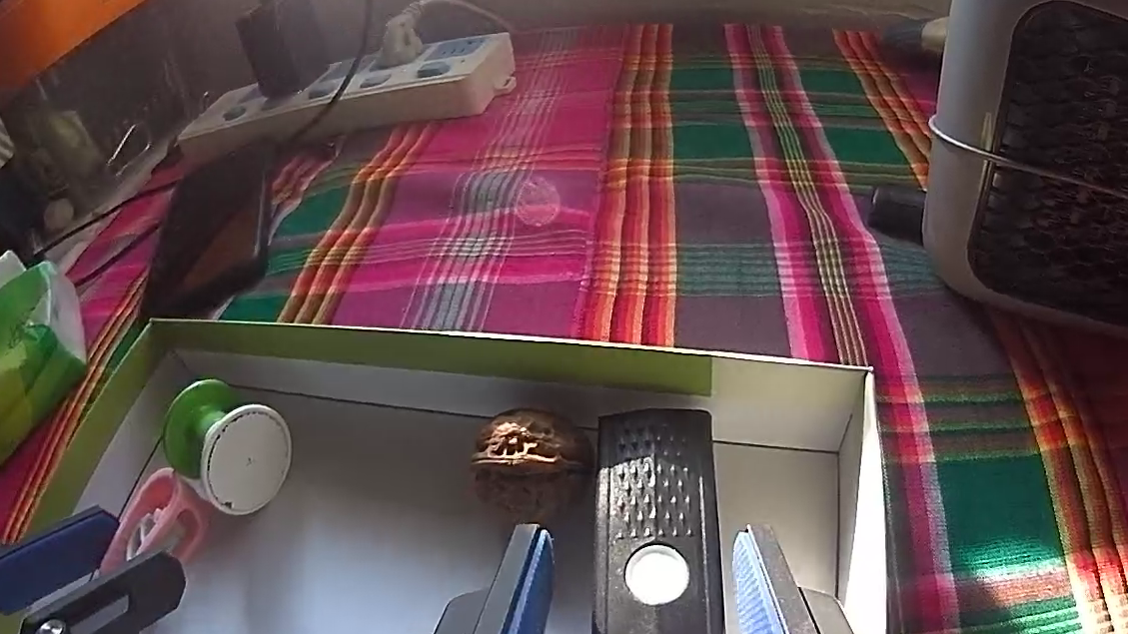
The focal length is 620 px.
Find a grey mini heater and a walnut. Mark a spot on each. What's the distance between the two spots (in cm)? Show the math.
Grey mini heater: at (1110, 99), depth ≈ 11.8 cm
Walnut: at (533, 459), depth ≈ 14.1 cm
Offset across the image ≈ 18.2 cm
Depth offset = 14.1 - 11.8 = 2.3 cm
Total distance = √(offset across the image² + depth offset²) = √(18.2² + 2.3²) = 18.3 cm
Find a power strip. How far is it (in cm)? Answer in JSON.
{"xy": [455, 76], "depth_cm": 29.9}
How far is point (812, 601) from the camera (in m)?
0.093
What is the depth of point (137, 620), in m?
0.111
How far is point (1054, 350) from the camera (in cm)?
17.9
